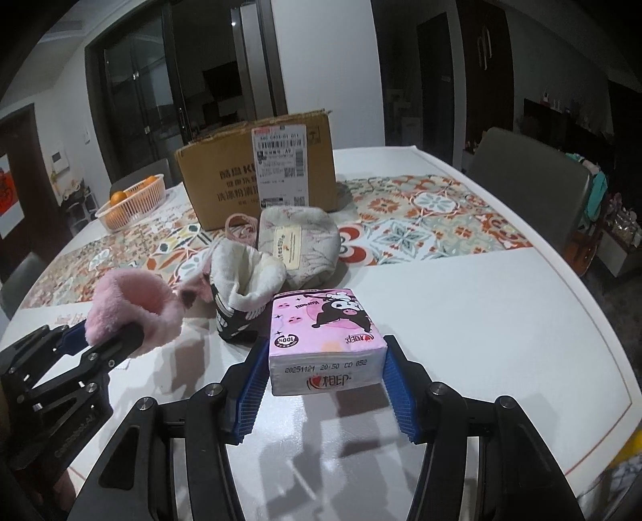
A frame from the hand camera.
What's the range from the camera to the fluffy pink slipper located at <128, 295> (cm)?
13
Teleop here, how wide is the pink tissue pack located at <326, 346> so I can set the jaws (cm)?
5
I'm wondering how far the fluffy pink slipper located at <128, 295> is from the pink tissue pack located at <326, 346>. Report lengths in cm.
14
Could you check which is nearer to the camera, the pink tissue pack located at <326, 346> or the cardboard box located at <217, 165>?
pink tissue pack
